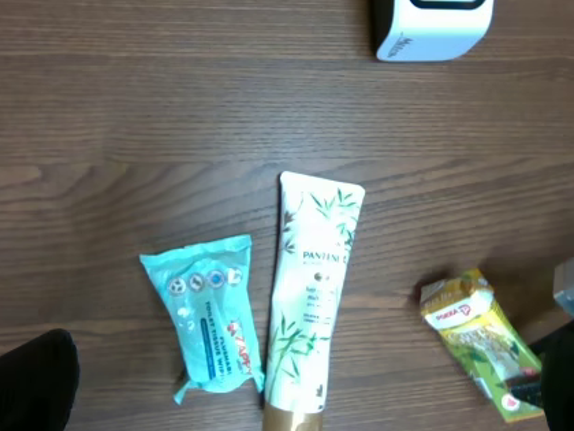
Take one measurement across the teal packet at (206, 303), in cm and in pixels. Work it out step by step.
Real size: about 11.5 cm
Edge pixels: (195, 245), (223, 392)
Size in the image = sqrt((223 - 195)^2 + (392 - 245)^2) = 150 px
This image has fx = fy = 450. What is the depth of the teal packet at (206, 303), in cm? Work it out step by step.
Distance from the camera = focal length * real size / size in the image = 450 * 11.5 / 150 = 34.5 cm
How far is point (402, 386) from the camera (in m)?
0.405
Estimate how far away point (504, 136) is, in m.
0.437
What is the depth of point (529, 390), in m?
0.363
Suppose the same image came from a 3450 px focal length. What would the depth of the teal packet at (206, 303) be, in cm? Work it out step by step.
Distance from the camera = focal length * real size / size in the image = 3450 * 11.5 / 150 = 264.5 cm
